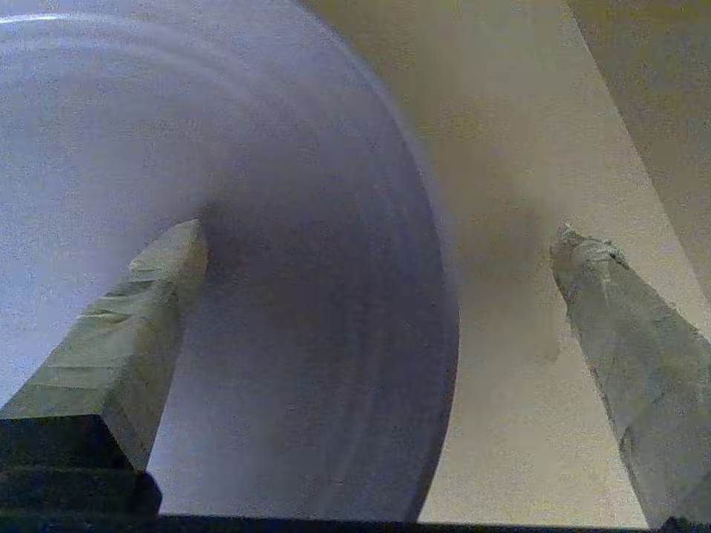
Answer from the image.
<question>Where along the depth axis is the dish at pixel (55,185), counting from the camera?</question>
<answer>17.1 centimeters</answer>
<question>Checking: how far is the point at (29,149) from my camera right now?</question>
<answer>17.1 centimeters</answer>
<question>What is the true 3D distance from the point at (69,169) to the dish at pixel (55,185)?</question>
<answer>0.8 centimeters</answer>
<question>The point at (69,169) — depth?</question>
<answer>17.3 centimeters</answer>
<question>Guess how far the point at (204,209) is from the lens.</question>
<answer>17.4 centimeters</answer>
<question>what depth is the point at (122,105) at</question>
<answer>17.6 centimeters</answer>
